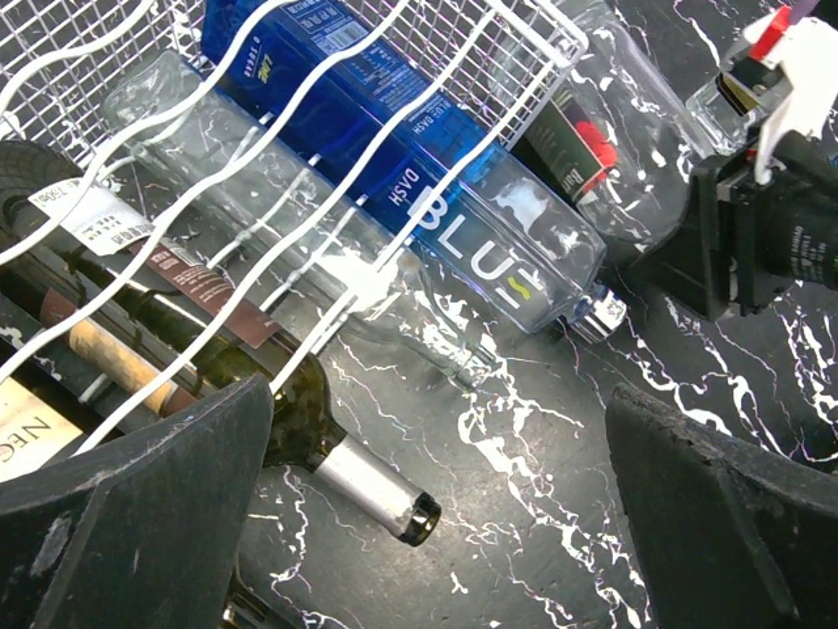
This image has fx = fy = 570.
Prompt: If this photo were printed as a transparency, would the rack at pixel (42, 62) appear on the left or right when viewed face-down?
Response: right

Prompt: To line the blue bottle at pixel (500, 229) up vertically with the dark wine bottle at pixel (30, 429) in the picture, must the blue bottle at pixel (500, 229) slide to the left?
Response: yes

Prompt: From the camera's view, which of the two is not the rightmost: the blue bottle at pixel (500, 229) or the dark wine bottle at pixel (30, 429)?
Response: the dark wine bottle

